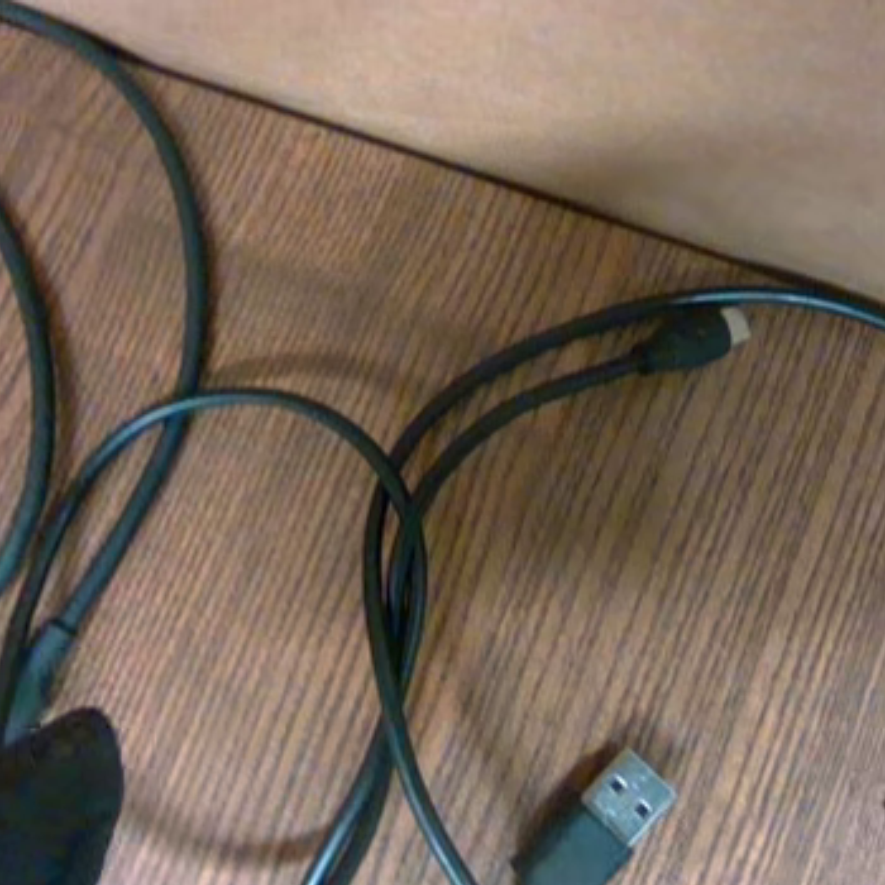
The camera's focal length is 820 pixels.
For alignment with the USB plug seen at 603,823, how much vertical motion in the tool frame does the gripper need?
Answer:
Down by 0.049 m
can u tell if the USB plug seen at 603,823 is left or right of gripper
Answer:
Right
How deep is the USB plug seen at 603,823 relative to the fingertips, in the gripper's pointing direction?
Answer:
0.033 m
